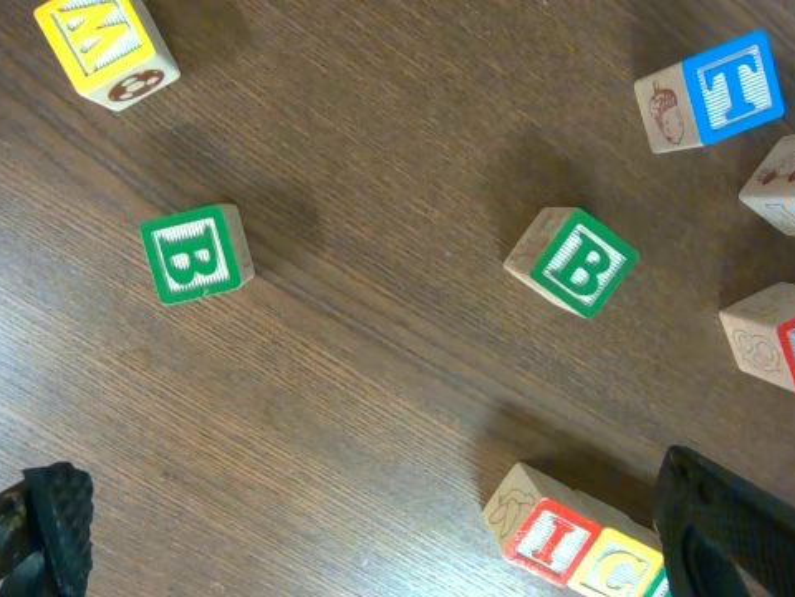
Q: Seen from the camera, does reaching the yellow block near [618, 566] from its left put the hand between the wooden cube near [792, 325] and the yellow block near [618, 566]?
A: no
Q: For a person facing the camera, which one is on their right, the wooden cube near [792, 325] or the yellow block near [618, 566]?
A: the yellow block
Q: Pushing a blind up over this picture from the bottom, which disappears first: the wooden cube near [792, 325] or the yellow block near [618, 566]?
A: the yellow block
